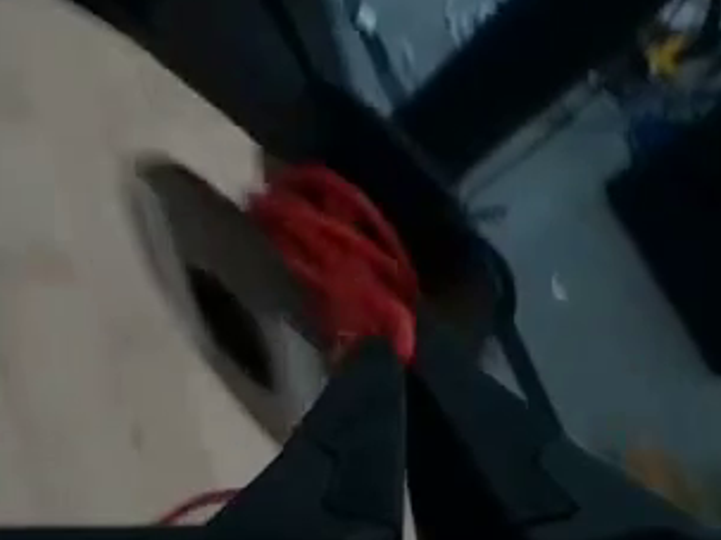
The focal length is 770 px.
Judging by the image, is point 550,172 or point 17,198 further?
point 550,172

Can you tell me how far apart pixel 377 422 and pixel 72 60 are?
43.2 centimetres

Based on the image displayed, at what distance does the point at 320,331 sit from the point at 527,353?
1.683 metres

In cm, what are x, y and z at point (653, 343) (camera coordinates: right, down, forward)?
(74.2, 18.6, 200.9)

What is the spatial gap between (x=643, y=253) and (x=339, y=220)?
214.7 cm

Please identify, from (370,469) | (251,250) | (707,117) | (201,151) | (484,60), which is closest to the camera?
(370,469)

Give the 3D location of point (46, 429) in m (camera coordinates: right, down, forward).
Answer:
(-0.144, 0.073, 0.350)

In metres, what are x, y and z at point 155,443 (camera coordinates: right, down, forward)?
(-0.100, 0.084, 0.375)

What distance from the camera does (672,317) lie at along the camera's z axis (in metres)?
2.104

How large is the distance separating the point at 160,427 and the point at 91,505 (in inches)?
1.96

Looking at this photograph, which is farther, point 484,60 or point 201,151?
point 484,60

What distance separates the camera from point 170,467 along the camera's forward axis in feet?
1.225

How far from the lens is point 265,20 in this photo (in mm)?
136

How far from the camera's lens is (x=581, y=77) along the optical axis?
3.200ft

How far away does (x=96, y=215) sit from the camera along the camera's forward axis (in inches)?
16.17

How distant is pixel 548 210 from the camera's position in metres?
2.037

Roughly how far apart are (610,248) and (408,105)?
1.154 metres

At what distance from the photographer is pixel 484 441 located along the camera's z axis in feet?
0.237

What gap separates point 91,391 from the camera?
369mm

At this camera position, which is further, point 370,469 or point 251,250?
point 251,250

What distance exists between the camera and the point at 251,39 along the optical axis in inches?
5.32

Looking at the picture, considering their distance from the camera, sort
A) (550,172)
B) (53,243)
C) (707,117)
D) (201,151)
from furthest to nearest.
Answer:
1. (550,172)
2. (707,117)
3. (201,151)
4. (53,243)

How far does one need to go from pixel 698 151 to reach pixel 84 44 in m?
1.815
